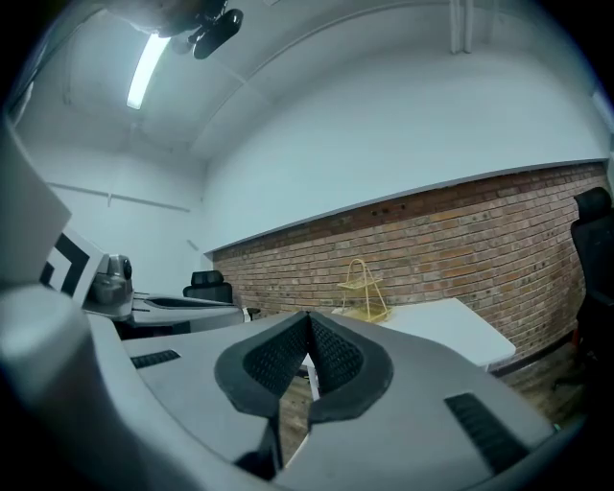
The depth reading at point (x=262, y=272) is 1464 millimeters.
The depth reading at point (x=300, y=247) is 1224 millimeters.
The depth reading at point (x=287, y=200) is 1158 millimeters.
